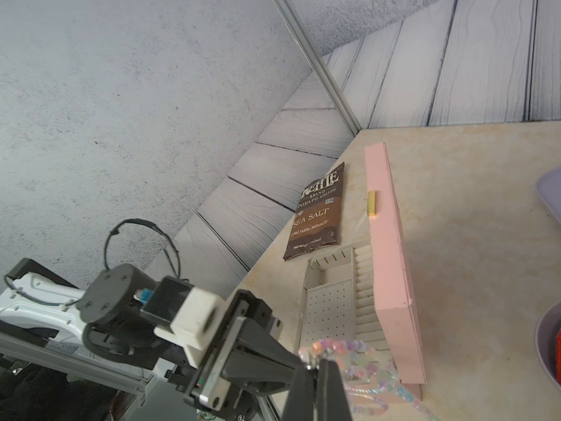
Prompt: I need to know: is the spot at pixel (176, 29) nearer the camera than the spot at pixel (258, 194) is? (yes/no)
Response: Yes.

Prompt: The spot at pixel (19, 232) and the spot at pixel (118, 348): which of them is farther from the lens?
Response: The spot at pixel (19, 232).

Prompt: Tell me the distance between the camera and the spot at pixel (322, 16). I need it in cm.
Response: About 69.5 cm.

Prompt: So how far away from us is the spot at pixel (234, 145) in this picture? I need it in cm.
Response: About 76.3 cm.

Prompt: What distance separates the spot at pixel (188, 177) from the camera? I need it in cm.
Response: About 72.5 cm.

Prompt: Can you estimate how far the spot at pixel (322, 16) is from the spot at pixel (188, 177)? I need it in cm.
Response: About 52.4 cm.

